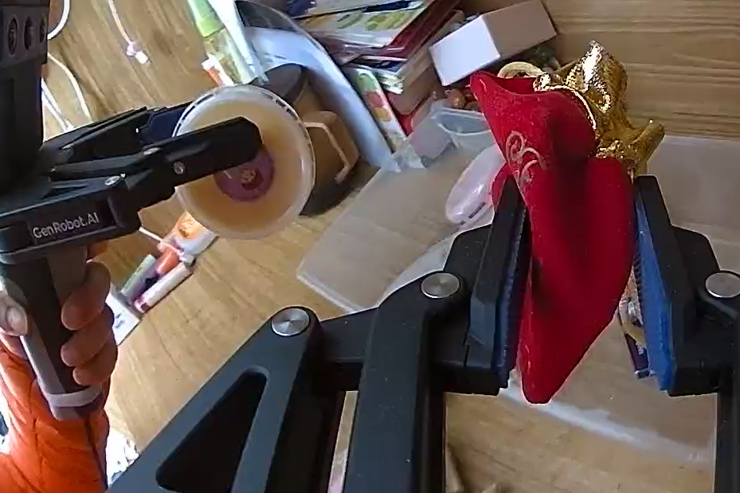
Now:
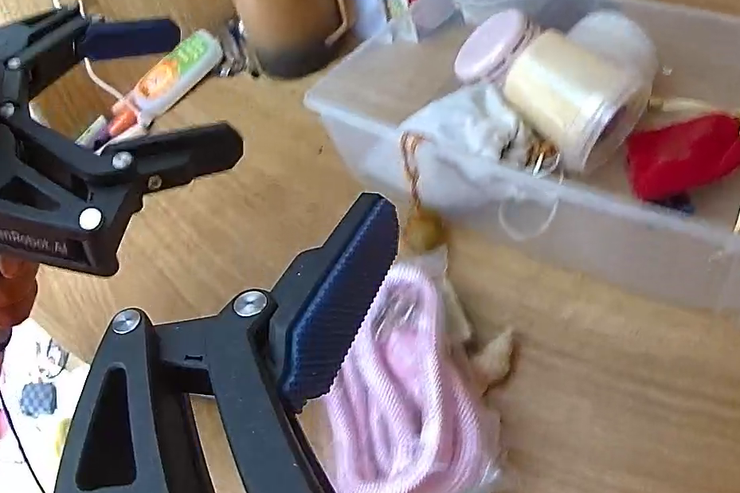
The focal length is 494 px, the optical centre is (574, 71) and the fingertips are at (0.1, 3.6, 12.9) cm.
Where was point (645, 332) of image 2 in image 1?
[628, 486]
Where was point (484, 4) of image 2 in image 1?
[472, 136]
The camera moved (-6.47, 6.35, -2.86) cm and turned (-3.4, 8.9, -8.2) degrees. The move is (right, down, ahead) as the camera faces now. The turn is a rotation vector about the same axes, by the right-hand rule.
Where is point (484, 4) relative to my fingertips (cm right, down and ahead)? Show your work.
In image 1: (472, 136)
Lens distortion: small
With the camera's turn undone = (472, 136) rotated by (3.4, -8.9, 8.2) degrees = (383, 87)
Disparity in x = 383 - 484 = -101 px
Pixels from centre = 383 - 574 = -191 px
Depth = (focal length · move right - pixels from centre · move ahead) / disparity = (494 · (-6.47) - (-191) · (-2.86)) / (-101) = (-3196.18 - 546.26) / (-101) = -3742.44 / (-101) = 37.1 cm
Right of the camera ≈ -6.9 cm
Down from the camera ≈ -5.2 cm
From the fingertips = (right, down, depth) - fingertips = (-6.9, -5.2, 37.1) - (0.1, 3.6, 12.9) = (-7.0, -8.8, 24.2) cm
Is that point where the fingertips would close? no
